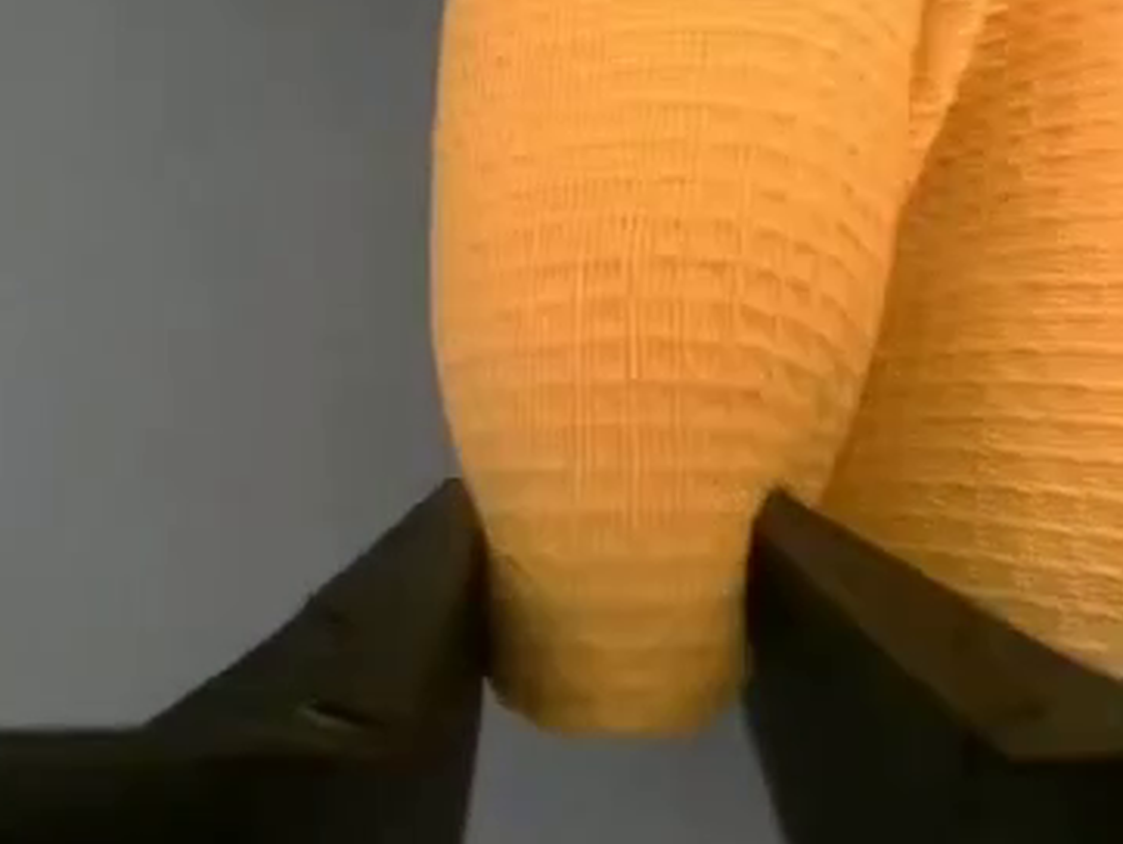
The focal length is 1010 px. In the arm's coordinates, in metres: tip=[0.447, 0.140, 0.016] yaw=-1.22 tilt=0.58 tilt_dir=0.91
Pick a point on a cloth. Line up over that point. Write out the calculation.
Cloth: pixel (969, 119)
Spot straight below the gripper: (611, 516)
Offset right in the picture ≈ 0.038 m
Offset up in the picture ≈ 0.043 m
Picture right, in the arm's axes = (cos(yaw), sin(yaw)) = (cos(-1.22), sin(-1.22)) = (0.344, -0.939)
Picture up, in the arm's axes = (-sin(yaw), cos(yaw)) = (0.939, 0.344)
Move = offset right × picture right + offset up × picture up = 0.038 × (0.344, -0.939) + 0.043 × (0.939, 0.344) = (0.053, -0.021) m
New position = tip + move = (0.447, 0.140) + (0.053, -0.021) = (0.500, 0.119) m
Length of the move = √(0.053² + (-0.021)²) = 0.057 m
Lined up before moving (within 0.02 m)? 0.057 ≥ 0.02, so no
